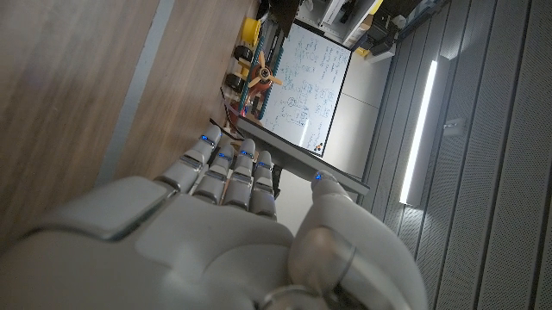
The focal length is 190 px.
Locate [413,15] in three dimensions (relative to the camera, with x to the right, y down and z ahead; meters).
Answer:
(1.619, -1.534, 2.191)

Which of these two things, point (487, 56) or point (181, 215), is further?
point (487, 56)

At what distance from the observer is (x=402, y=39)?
2.387 metres

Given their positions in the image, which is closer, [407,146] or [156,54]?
[156,54]

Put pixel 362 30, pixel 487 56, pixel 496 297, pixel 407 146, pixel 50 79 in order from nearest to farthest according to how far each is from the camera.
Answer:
1. pixel 50 79
2. pixel 496 297
3. pixel 487 56
4. pixel 407 146
5. pixel 362 30

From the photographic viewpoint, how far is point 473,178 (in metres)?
1.256

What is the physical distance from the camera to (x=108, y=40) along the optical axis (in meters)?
0.118

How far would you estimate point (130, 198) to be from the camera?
64 mm

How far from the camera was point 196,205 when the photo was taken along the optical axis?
6.9 cm

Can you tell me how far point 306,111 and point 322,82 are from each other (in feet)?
1.185

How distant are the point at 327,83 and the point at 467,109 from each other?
116.9 centimetres

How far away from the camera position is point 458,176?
4.421 feet

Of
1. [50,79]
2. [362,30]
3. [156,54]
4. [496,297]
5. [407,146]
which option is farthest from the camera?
[362,30]

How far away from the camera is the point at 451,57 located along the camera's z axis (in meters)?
1.678

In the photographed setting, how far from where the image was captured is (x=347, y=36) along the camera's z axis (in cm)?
206.0

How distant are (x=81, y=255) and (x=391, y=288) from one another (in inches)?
3.03

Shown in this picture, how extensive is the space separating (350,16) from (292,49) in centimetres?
74.5

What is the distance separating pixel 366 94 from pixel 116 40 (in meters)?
2.628

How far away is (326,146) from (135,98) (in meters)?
2.159

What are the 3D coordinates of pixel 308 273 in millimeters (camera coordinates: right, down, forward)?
(10, 28, 51)

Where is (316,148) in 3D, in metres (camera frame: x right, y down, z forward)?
(0.465, -0.109, 2.026)

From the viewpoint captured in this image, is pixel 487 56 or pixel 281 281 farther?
pixel 487 56

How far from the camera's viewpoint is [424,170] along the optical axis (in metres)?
1.580
